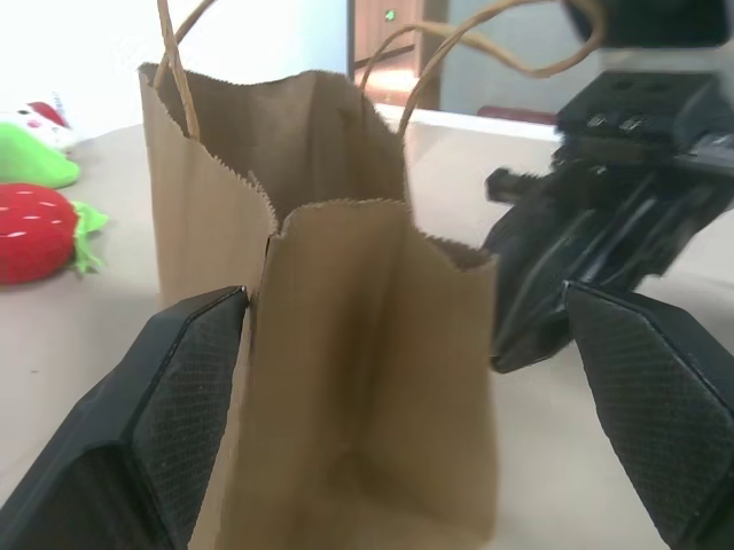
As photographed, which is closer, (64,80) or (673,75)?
(673,75)

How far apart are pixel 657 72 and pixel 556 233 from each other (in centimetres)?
6.2

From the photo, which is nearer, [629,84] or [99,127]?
[629,84]

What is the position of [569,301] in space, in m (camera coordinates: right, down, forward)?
(0.044, 0.006, 0.098)

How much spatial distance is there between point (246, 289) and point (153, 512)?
4.4 cm

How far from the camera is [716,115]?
0.135 meters

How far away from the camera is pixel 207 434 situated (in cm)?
7.5

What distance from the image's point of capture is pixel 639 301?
0.253 feet

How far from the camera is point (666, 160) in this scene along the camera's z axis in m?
0.135

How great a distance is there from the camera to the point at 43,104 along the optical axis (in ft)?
1.507

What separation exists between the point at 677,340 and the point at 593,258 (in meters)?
0.067

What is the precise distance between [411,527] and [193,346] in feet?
0.440

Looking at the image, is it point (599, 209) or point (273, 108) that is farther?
point (273, 108)

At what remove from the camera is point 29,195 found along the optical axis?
316mm

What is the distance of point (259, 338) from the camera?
0.102 meters

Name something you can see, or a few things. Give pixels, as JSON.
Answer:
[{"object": "brown paper bag", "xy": [343, 377]}]

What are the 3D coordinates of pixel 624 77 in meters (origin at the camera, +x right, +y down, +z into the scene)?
(0.084, -0.064, 0.147)

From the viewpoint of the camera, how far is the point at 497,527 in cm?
17.7
